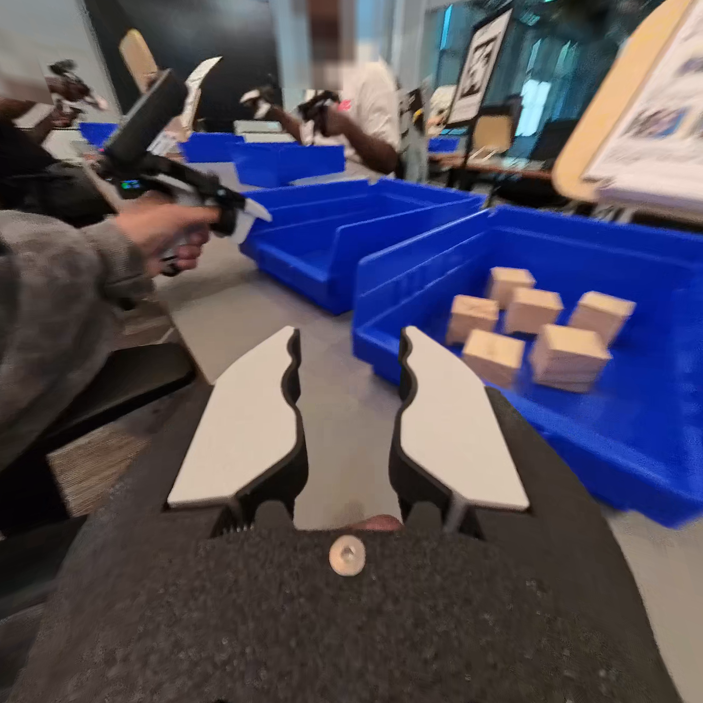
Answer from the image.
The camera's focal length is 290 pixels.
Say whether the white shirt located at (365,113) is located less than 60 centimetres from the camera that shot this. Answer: Nope.
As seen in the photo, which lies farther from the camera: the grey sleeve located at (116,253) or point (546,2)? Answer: Point (546,2).
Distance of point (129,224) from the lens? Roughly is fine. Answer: 29 centimetres.
